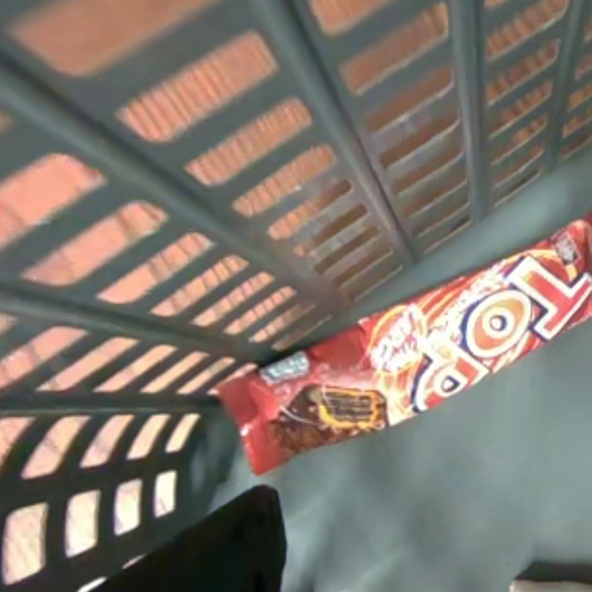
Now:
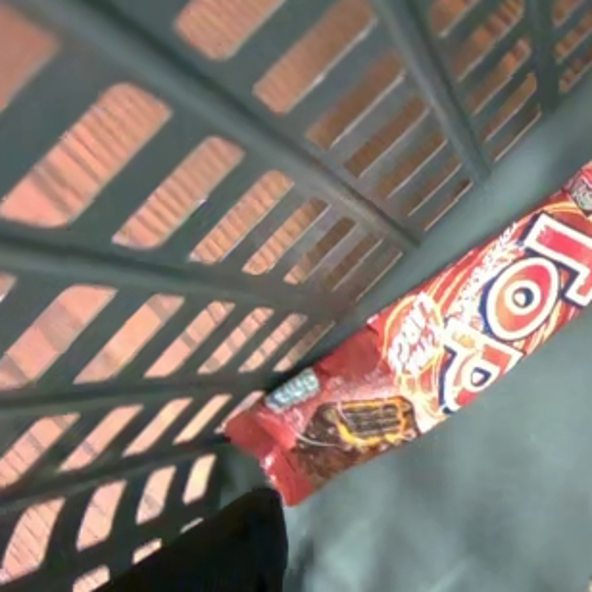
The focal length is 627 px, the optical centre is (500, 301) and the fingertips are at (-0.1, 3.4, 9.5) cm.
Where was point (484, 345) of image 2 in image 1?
[458, 357]
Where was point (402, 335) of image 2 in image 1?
[388, 338]
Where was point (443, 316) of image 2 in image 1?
[428, 326]
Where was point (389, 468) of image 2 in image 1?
[350, 454]
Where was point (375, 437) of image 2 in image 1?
[349, 422]
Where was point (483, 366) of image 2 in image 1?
[454, 375]
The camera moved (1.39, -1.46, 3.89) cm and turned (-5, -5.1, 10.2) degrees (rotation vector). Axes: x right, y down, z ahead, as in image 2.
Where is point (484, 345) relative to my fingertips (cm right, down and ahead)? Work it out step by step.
Same point in image 1: (458, 357)
Lens distortion: small
With the camera's turn undone = (458, 357) rotated by (5, 5.1, -10.2) degrees = (519, 304)
Shift in y = 304 - 345 = -41 px
Pixels from centre = 304 - 301 = 3 px
Depth = (focal length * move down - pixels from centre * move ahead) / shift = (627 * (-1.46) - 3 * 3.89) / (-41) = (-915.42 - 11.67) / (-41) = -927.09 / (-41) = 22.6 cm
Right of the camera = (x - centre x) * depth / focal length = (484 - 500) * 22.6 / 627 = -0.6 cm
Down from the camera = (y - centre y) * depth / focal length = (345 - 301) * 22.6 / 627 = 1.6 cm
Offset = (right, down, depth) - fingertips = (-0.6, 1.6, 22.6) - (-0.1, 3.4, 9.5) = (-0.5, -1.8, 13.1) cm
Is that point where the fingertips would close? no
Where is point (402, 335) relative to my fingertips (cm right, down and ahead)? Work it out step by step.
Same point in image 1: (388, 338)
Lens distortion: small
With the camera's turn undone = (388, 338) rotated by (5, 5.1, -10.2) degrees = (448, 297)
Shift in x = 448 - 402 = 46 px
Pixels from centre = 448 - 500 = -52 px
Depth = (focal length * move right - pixels from centre * move ahead) / shift = (627 * 1.39 - (-52) * 3.89) / 46 = (871.53 - (-202.28)) / 46 = 1073.81 / 46 = 23.3 cm
Right of the camera = (x - centre x) * depth / focal length = (402 - 500) * 23.3 / 627 = -3.6 cm
Down from the camera = (y - centre y) * depth / focal length = (335 - 301) * 23.3 / 627 = 1.3 cm
Offset = (right, down, depth) - fingertips = (-3.6, 1.3, 23.3) - (-0.1, 3.4, 9.5) = (-3.5, -2.1, 13.8) cm
Is that point where the fingertips would close? no
